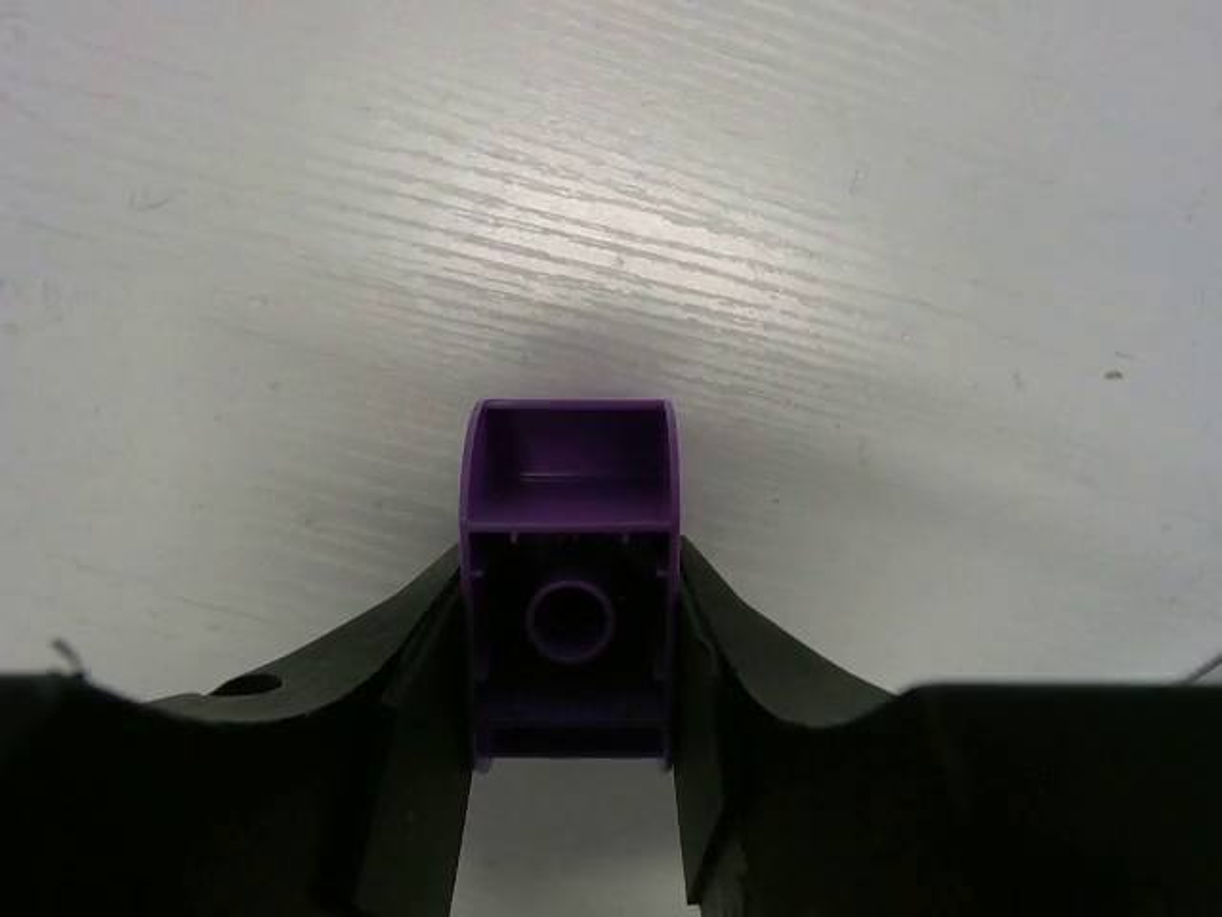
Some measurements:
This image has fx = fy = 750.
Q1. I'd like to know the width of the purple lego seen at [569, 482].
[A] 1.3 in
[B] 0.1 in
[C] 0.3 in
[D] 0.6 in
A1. [A]

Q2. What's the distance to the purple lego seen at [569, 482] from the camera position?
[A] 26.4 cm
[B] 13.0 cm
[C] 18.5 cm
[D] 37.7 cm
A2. [B]

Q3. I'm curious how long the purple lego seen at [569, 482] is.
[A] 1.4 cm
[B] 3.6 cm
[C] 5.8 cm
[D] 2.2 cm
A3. [C]

